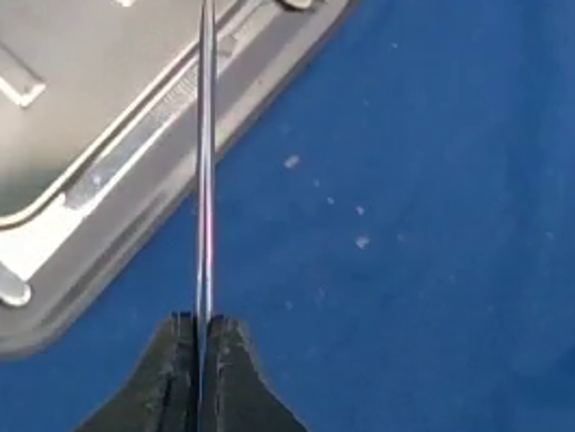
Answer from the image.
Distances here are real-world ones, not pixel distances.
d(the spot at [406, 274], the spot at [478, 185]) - 54 millimetres
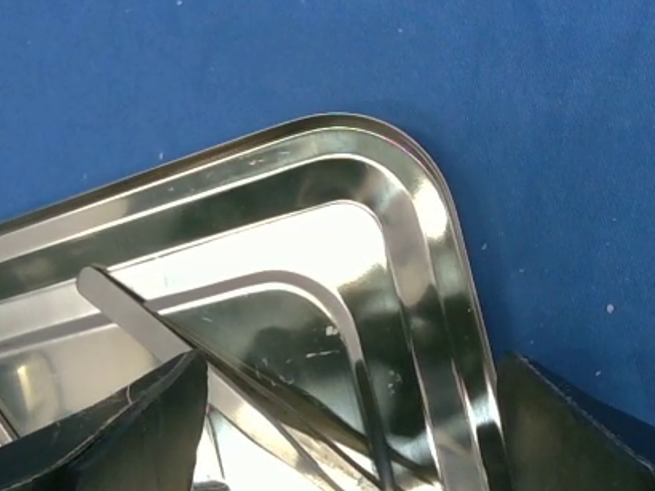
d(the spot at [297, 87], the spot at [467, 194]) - 55 millimetres
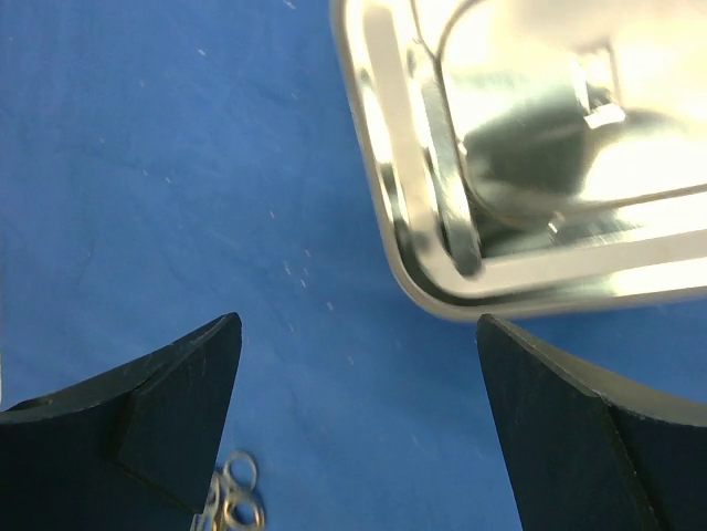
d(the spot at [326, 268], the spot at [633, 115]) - 143 millimetres
